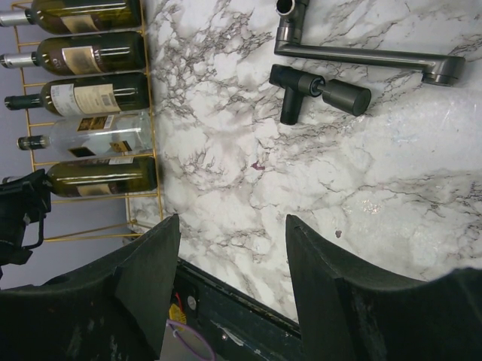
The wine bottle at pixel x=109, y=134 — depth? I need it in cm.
~58.3 centimeters

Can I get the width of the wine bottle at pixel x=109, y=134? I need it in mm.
~76 millimeters

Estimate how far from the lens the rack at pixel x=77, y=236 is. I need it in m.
~0.782 meters

